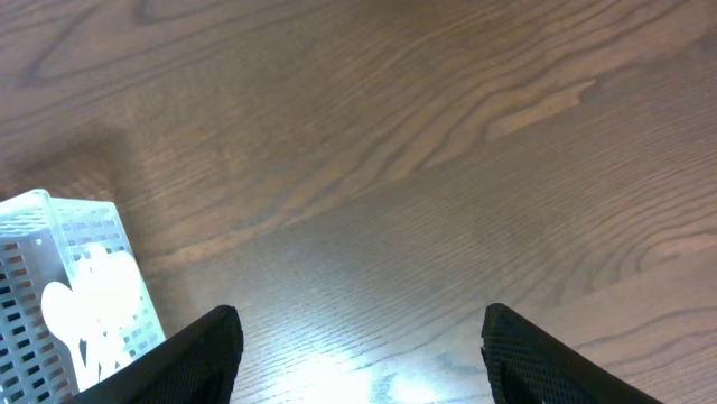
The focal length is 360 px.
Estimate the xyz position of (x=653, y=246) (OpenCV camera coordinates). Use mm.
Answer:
(298, 46, 359)

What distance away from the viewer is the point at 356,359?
1.216 feet

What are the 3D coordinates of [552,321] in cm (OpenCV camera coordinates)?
(19.9, 12.2, 36.3)

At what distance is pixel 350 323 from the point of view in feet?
1.215

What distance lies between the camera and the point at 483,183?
0.363 m

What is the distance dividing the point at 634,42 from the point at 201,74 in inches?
17.12

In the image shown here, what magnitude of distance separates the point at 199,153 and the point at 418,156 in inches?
8.77

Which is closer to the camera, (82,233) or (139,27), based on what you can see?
(82,233)

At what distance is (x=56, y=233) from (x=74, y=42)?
0.214m

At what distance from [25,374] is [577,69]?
603mm

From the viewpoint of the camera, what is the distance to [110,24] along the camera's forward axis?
0.372 m

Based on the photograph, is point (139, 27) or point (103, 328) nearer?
point (103, 328)

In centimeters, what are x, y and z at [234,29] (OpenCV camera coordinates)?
(-12.3, -17.3, 36.8)

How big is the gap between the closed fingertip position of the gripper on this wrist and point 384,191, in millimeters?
277

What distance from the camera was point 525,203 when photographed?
1.188 feet

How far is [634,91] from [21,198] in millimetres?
557

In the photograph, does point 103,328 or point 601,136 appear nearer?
point 103,328

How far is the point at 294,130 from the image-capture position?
1.208 ft

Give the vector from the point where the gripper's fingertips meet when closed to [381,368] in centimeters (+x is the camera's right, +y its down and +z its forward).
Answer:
(2.7, 13.7, 27.5)

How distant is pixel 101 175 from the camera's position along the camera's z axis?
14.79 inches

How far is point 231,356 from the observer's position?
0.095m

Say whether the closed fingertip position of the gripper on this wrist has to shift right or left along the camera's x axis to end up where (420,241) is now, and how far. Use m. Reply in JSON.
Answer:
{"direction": "right", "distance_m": 0.066}

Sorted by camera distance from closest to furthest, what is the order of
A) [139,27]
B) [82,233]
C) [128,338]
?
[82,233] → [128,338] → [139,27]

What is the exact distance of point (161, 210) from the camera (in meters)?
0.374

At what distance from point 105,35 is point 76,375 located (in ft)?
1.151

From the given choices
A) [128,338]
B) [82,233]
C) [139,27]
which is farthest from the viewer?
[139,27]

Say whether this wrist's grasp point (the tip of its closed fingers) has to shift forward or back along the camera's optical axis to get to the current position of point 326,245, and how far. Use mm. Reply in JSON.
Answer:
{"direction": "forward", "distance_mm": 275}
